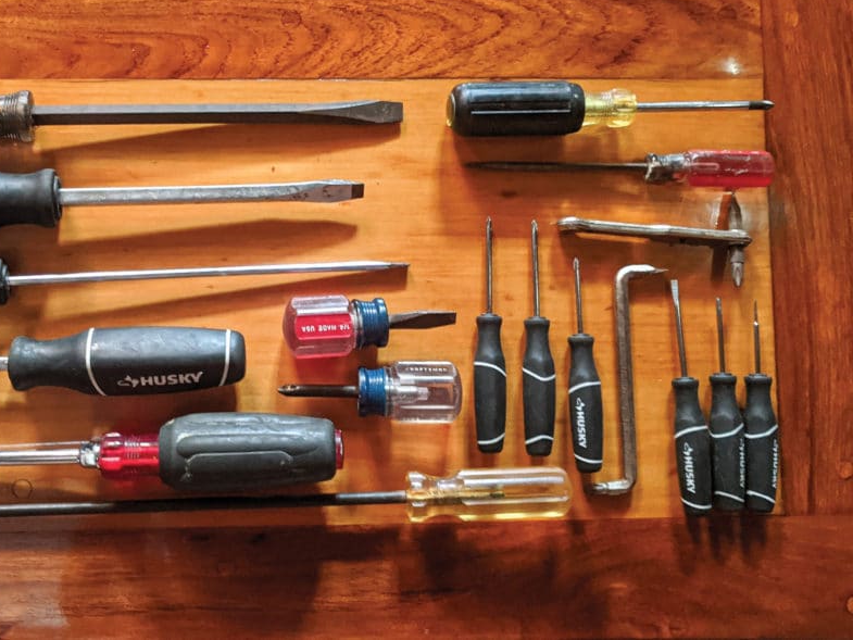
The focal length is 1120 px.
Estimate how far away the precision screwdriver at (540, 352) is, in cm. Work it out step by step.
Edge pixels: (537, 221), (537, 457)
Real size parallel to the image plane ≈ 12.1 cm
Size in the image = 457 - 221 = 236 px
Distance = focal length · real size / size in the image = 1120 · 12.1 / 236 = 57.4 cm
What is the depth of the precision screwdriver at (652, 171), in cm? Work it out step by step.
Edge pixels: (468, 167), (774, 167)
Real size parallel to the image plane ≈ 16.0 cm
Size in the image = 774 - 468 = 306 px
Distance = focal length · real size / size in the image = 1120 · 16.0 / 306 = 58.6 cm
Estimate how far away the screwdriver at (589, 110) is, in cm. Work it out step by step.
Edge pixels: (446, 108), (772, 108)
Real size parallel to the image plane ≈ 16.8 cm
Size in the image = 772 - 446 = 326 px
Distance = focal length · real size / size in the image = 1120 · 16.8 / 326 = 57.7 cm
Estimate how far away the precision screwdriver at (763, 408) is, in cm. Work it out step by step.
Edge pixels: (755, 304), (763, 513)
Real size parallel to the image plane ≈ 10.8 cm
Size in the image = √((763 - 755)² + (513 - 304)²) = 209 px
Distance = focal length · real size / size in the image = 1120 · 10.8 / 209 = 57.9 cm
